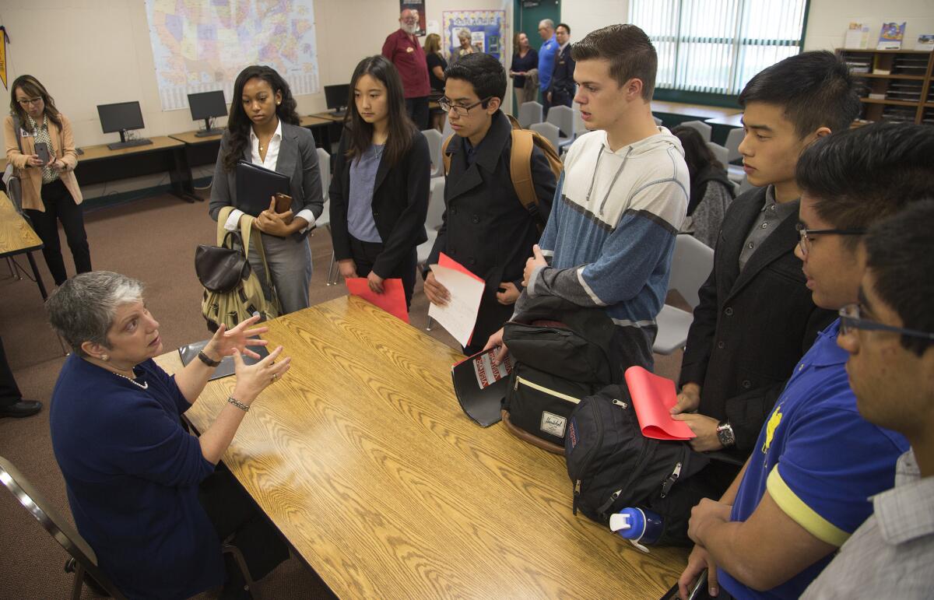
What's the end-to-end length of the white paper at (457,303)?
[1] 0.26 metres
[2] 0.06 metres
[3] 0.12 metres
1
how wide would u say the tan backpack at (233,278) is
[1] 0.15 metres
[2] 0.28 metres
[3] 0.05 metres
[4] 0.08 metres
2
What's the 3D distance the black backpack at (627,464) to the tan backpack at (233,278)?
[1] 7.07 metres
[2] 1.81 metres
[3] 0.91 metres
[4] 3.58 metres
2
